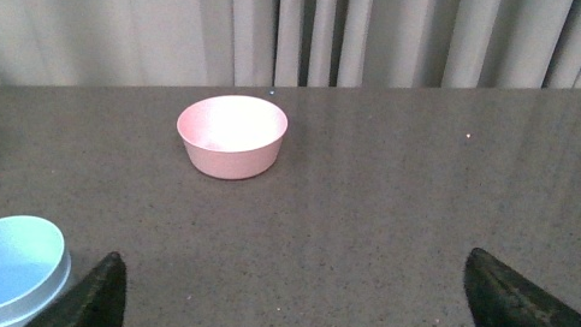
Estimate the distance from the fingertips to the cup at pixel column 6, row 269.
~29.4 cm
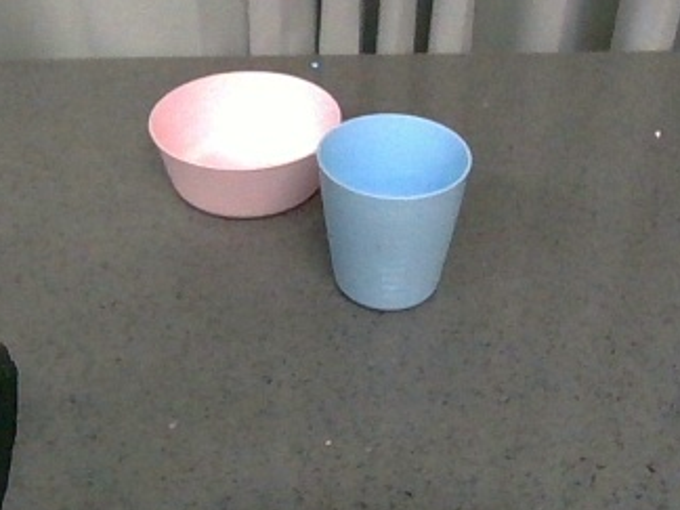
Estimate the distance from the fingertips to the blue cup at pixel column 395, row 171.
~36.3 cm
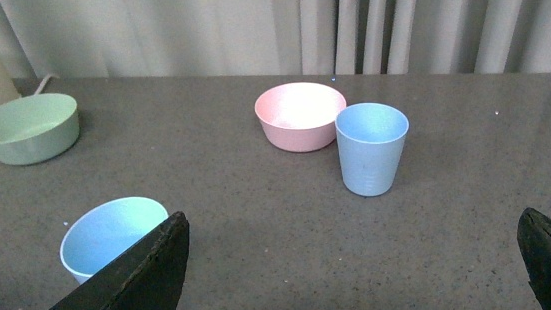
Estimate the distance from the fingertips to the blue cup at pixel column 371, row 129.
~36.4 cm
